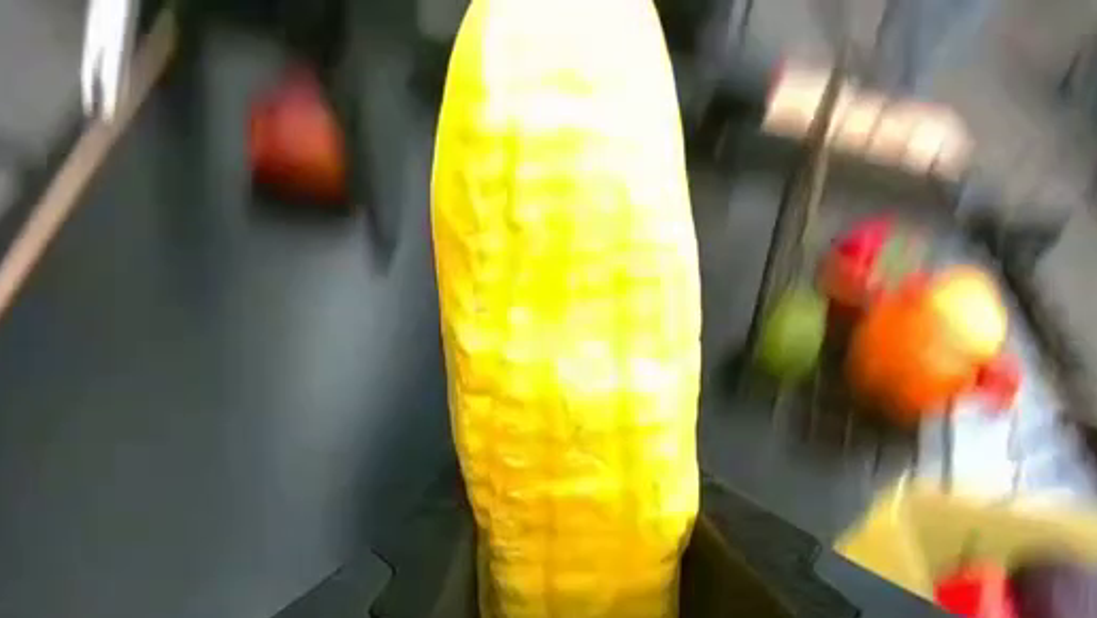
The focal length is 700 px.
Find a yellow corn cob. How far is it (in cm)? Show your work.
Pixel: (567, 363)
Edge pixels: (450, 392), (698, 374)
Size in pixels = √((698 − 450)² + (392 − 374)²) = 249 px
Actual size ≈ 3.0 cm
Distance = focal length × actual size ÷ size in pixels = 700 × 3.0 ÷ 249 = 8.4 cm
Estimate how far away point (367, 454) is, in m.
0.342
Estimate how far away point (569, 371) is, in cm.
7.8
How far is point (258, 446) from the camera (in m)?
0.328
